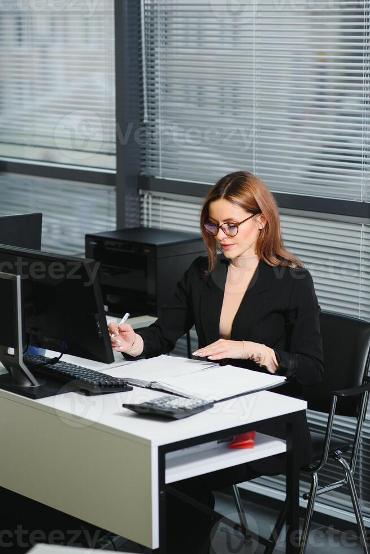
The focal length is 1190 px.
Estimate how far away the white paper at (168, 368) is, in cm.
372.6
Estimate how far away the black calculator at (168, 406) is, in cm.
303.5
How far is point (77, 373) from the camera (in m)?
3.490
